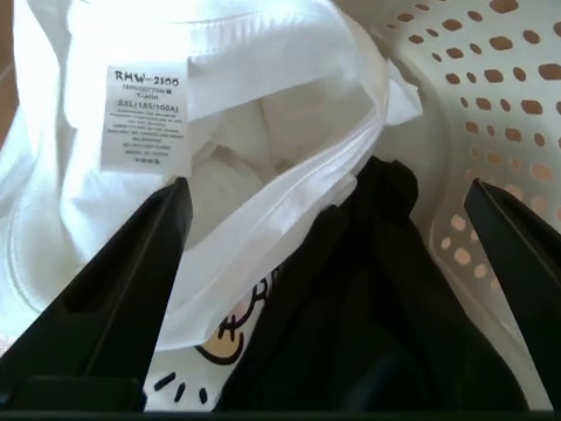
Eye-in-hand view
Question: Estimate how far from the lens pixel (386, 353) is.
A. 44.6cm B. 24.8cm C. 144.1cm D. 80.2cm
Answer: B.

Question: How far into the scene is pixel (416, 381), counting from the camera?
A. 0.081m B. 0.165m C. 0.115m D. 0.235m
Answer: D.

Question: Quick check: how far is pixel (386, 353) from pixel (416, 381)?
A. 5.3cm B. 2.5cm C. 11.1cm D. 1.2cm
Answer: B.

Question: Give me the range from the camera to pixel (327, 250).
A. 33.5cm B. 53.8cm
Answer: A.

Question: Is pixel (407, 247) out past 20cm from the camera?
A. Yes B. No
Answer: A.

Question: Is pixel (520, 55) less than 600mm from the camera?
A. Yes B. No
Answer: A.

